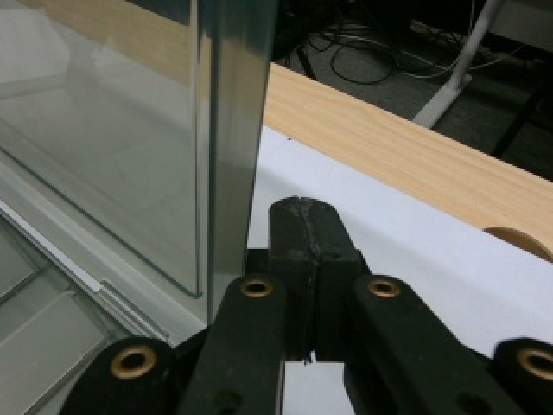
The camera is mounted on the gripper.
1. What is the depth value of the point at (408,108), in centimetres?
141.5 centimetres.
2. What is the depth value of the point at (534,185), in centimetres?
26.0 centimetres.
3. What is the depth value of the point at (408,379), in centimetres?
5.1 centimetres.
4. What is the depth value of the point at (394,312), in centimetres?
6.4 centimetres.
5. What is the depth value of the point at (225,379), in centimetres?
4.9 centimetres.
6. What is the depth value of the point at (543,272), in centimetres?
18.4 centimetres.
